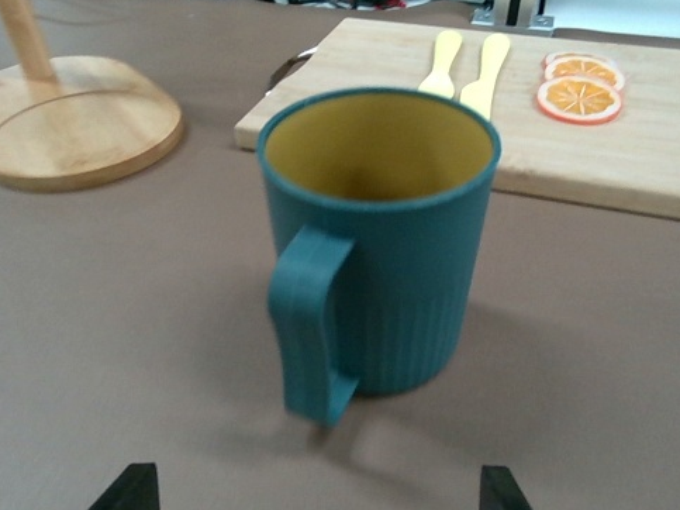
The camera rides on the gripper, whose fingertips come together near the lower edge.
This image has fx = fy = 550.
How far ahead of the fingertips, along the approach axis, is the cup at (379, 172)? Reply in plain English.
Along where the gripper points, the separation between its tips and the cup at (379, 172) is 7.8 cm.
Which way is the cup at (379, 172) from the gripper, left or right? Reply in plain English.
The side of the gripper that the cup at (379, 172) is on is the right.
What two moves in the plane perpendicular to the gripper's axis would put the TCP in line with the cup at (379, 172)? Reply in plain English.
In the end effector's frame, pointing the fingers straight at the cup at (379, 172) calls for a shift of 2.1 cm right and 10.6 cm up.
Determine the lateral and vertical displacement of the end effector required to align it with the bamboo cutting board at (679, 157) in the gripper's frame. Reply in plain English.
In the gripper frame, pointing the fingers straight at the bamboo cutting board at (679, 157) calls for a shift of 20.9 cm right and 12.9 cm up.
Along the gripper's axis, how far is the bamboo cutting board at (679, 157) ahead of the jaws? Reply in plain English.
The bamboo cutting board at (679, 157) lies ahead of the gripper tips, along the gripper axis, by 17.9 cm.
